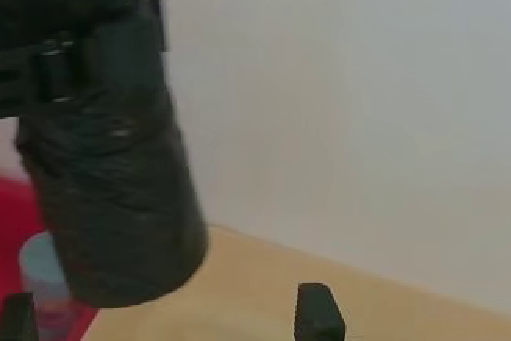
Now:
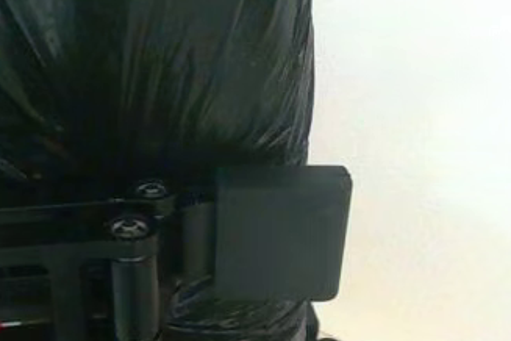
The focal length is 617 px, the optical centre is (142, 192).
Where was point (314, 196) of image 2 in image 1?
[143, 26]
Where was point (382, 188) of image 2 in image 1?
[300, 115]
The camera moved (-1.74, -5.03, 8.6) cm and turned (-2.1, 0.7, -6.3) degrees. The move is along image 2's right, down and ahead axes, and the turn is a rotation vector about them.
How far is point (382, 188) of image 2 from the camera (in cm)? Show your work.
Same point in image 1: (300, 115)
Lens distortion: small
With the camera's turn undone = (300, 115) rotated by (2.1, -0.7, 6.3) degrees = (301, 110)
Disparity in x = 301 - 382 = -81 px
Pixels from centre = 301 - 142 = 159 px
Depth = (focal length × move right - pixels from centre × move ahead) / disparity = (617 × (-1.74) - 159 × 8.6) / (-81) = (-1073.58 - 1367.4) / (-81) = -2440.98 / (-81) = 30.1 cm
